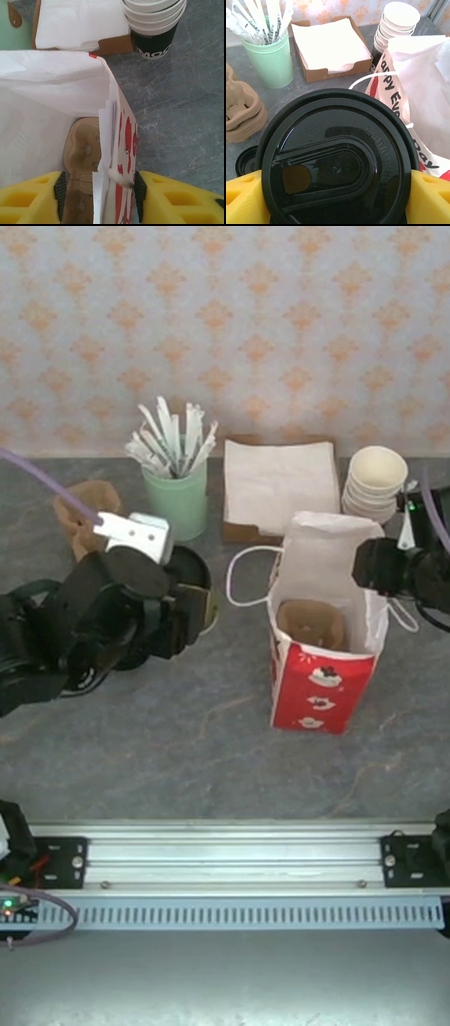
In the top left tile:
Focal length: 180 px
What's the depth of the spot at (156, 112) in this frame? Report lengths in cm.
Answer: 34 centimeters
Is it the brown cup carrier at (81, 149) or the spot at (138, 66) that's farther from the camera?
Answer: The spot at (138, 66)
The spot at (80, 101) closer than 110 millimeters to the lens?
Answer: No
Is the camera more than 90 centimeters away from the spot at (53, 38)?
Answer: No
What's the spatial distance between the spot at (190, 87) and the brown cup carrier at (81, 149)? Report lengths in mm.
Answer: 225 millimeters
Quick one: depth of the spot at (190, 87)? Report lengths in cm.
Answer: 34 centimeters
